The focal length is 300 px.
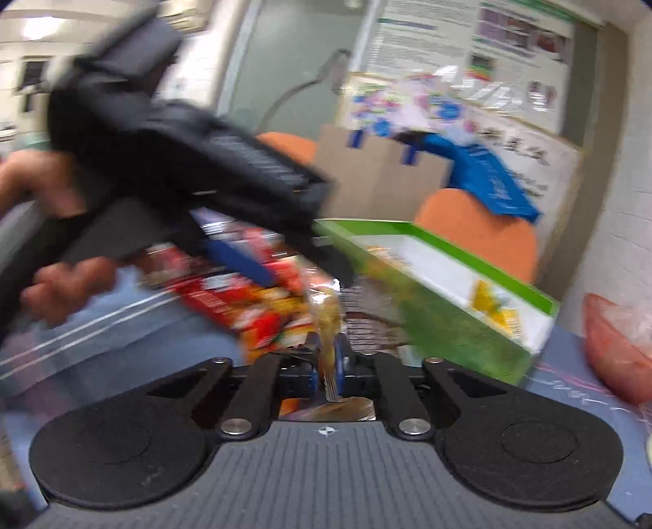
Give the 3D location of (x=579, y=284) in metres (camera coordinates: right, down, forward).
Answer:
(0.824, 0.066, 0.753)

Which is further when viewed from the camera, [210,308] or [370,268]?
[370,268]

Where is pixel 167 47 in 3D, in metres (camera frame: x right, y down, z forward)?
(-0.076, -0.101, 0.098)

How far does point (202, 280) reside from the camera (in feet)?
0.768

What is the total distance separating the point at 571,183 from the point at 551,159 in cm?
10.8

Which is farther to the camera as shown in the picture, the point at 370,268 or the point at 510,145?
the point at 510,145

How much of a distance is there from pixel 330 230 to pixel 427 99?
30.55 inches

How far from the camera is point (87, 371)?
14.1 cm

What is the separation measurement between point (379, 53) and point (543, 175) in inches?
28.91

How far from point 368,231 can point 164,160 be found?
0.334 meters

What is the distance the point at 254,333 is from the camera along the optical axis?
0.678ft

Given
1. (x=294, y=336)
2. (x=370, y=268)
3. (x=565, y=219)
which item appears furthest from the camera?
(x=565, y=219)

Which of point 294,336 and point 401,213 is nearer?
point 294,336

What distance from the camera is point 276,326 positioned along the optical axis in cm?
22.0

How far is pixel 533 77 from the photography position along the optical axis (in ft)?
2.327

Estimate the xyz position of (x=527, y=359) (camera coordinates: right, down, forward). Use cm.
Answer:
(14.4, 7.0, 18.0)

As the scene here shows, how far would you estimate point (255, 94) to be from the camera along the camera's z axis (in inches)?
48.39

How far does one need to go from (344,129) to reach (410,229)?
52.5 cm

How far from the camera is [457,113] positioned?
79.8 centimetres

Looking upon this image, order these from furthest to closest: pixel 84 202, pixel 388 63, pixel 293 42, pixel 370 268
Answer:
pixel 293 42 > pixel 388 63 > pixel 370 268 > pixel 84 202

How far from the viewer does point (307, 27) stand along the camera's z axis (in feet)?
3.368

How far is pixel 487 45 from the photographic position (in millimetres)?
746

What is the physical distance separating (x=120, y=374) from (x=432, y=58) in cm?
117.8
